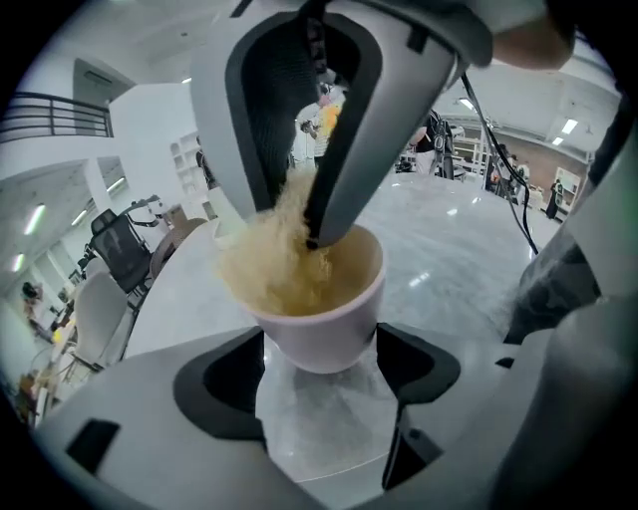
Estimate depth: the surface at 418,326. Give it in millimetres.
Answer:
The depth of the surface at 418,326 is 120 mm.
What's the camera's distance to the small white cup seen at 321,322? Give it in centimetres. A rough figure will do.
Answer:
Measured from the camera, the small white cup seen at 321,322 is 5 cm away.
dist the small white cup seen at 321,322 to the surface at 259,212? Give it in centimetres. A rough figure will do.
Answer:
The 3D distance between the small white cup seen at 321,322 and the surface at 259,212 comes to 6 cm.
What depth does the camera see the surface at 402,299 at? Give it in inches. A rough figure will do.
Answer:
In this image, the depth of the surface at 402,299 is roughly 6 in.
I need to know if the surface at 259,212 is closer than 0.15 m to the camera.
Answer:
Yes.
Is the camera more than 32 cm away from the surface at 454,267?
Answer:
No.
